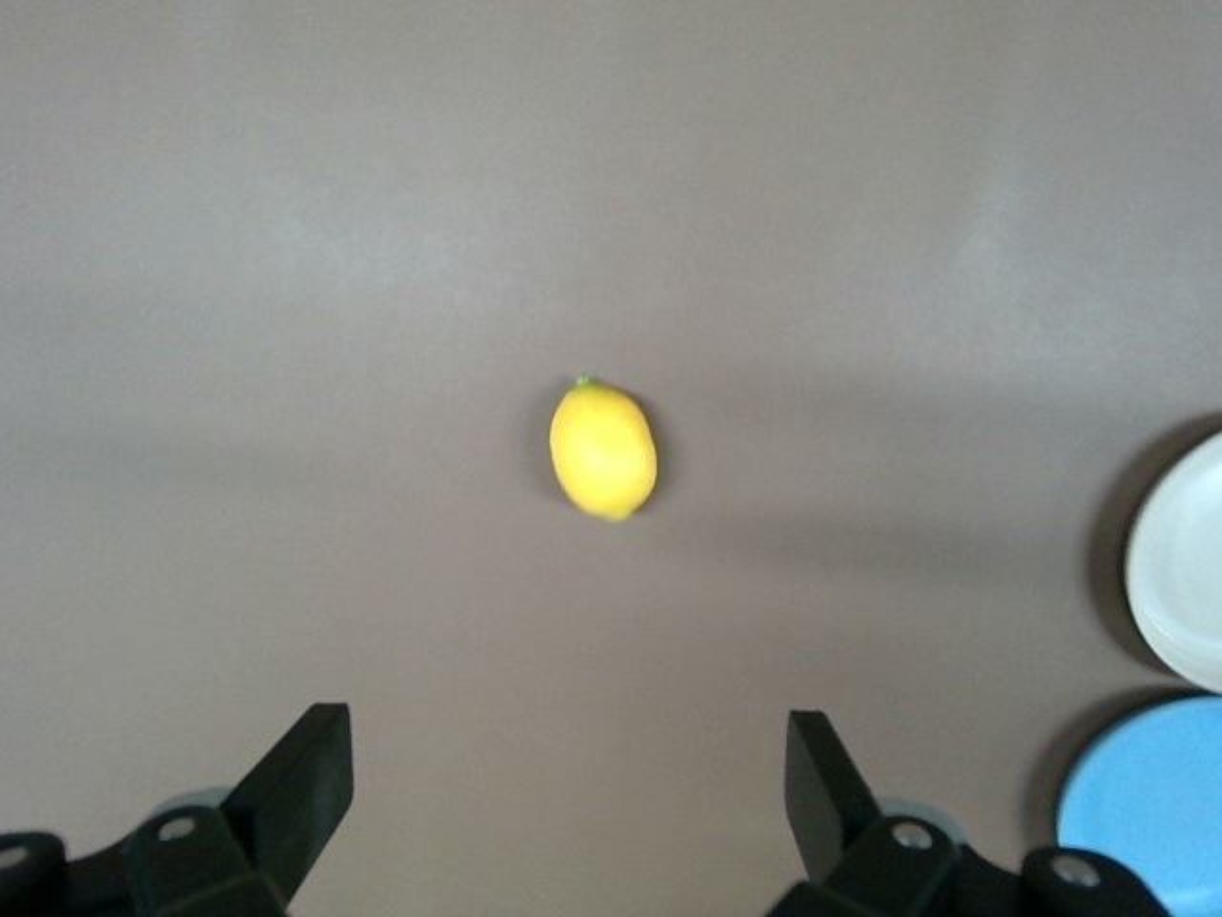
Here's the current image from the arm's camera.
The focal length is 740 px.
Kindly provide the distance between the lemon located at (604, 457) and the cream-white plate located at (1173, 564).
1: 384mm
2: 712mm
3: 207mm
1: 384mm
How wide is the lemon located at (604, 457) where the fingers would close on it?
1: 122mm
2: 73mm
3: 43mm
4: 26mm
2: 73mm
